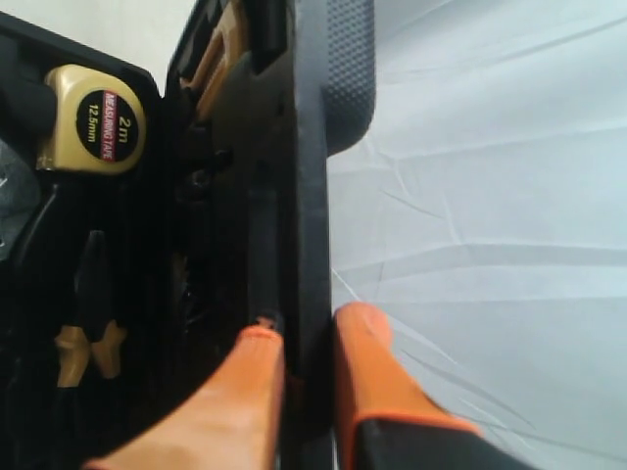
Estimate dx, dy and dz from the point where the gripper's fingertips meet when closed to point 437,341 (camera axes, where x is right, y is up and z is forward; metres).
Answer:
(0.133, -0.101, 0.390)

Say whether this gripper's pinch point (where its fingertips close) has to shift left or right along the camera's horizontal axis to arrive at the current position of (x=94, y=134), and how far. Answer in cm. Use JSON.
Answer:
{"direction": "left", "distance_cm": 10.9}

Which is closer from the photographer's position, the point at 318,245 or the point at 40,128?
the point at 318,245

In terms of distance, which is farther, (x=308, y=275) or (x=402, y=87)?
(x=402, y=87)

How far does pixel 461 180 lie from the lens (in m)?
0.51

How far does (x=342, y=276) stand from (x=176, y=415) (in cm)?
50.4

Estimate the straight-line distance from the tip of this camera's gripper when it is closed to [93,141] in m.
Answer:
0.18

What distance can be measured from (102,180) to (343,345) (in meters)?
0.21

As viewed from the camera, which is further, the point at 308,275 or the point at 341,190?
the point at 341,190

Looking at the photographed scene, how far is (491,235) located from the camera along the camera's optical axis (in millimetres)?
486

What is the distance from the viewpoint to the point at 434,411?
0.246ft

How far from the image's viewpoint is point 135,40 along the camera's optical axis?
0.37 meters

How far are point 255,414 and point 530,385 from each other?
1.512ft

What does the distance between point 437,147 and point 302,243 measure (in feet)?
1.46

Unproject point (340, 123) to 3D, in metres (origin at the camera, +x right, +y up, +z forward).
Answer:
(0.007, 0.022, 0.115)

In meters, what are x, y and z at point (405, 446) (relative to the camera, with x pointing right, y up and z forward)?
(0.012, -0.031, 0.065)

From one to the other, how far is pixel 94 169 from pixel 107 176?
1.1 cm

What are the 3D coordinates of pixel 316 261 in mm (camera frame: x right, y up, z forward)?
(1, -11, 108)

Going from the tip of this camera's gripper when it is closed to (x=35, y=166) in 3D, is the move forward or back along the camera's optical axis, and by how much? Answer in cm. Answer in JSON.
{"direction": "forward", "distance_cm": 12.5}

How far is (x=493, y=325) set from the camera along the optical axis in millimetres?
480

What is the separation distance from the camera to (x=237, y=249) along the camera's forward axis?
5.65 inches

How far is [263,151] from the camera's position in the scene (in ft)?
0.41

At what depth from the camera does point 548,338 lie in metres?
0.45

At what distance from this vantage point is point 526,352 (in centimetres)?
46.2

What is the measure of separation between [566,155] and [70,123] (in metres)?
0.41

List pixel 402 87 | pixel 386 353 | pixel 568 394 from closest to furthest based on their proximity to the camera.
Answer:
1. pixel 386 353
2. pixel 568 394
3. pixel 402 87

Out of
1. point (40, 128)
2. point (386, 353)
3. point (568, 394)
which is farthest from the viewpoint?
point (568, 394)
